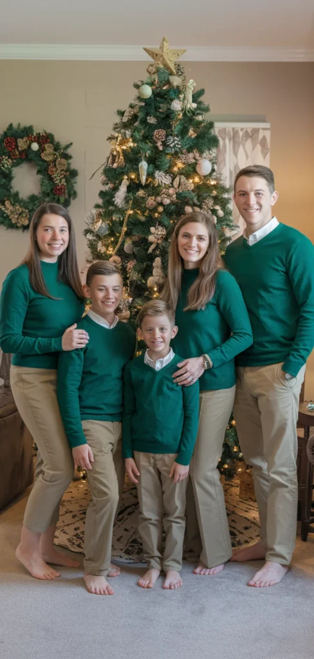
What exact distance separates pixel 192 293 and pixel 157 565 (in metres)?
1.13

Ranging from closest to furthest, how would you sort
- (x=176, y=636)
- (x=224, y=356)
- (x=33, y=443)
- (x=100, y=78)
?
(x=176, y=636) → (x=224, y=356) → (x=33, y=443) → (x=100, y=78)

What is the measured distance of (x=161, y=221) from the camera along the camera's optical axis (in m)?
2.81

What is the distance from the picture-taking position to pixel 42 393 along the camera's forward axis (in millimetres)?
2387

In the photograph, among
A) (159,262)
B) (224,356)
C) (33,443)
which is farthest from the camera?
(33,443)

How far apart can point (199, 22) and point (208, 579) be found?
3.78 m

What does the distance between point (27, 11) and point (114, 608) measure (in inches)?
152

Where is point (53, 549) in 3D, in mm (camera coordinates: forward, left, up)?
(2570, 453, -963)

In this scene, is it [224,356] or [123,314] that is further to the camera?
[123,314]

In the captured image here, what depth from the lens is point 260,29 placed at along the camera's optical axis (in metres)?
4.39

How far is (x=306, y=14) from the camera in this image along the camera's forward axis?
13.5 feet

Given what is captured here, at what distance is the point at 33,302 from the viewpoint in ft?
7.80

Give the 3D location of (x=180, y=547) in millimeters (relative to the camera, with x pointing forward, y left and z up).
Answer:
(2412, -97, -896)

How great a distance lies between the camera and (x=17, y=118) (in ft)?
16.0

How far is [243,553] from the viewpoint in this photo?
2586 mm

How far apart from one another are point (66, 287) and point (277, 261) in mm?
888

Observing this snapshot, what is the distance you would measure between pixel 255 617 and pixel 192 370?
92 cm

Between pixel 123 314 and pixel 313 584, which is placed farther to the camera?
pixel 123 314

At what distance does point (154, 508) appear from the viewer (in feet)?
7.95

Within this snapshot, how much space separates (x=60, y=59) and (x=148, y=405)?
3.62 m

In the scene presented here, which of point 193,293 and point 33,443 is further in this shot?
point 33,443

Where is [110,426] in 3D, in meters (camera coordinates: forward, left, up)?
(2.42, 0.19, -0.40)

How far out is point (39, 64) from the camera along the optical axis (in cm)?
484
